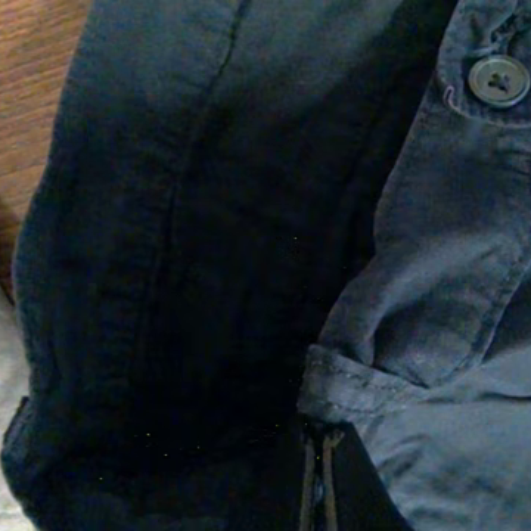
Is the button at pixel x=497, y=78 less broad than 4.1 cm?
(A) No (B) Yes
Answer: B
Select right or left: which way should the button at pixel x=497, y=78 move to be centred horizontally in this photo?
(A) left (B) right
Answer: A
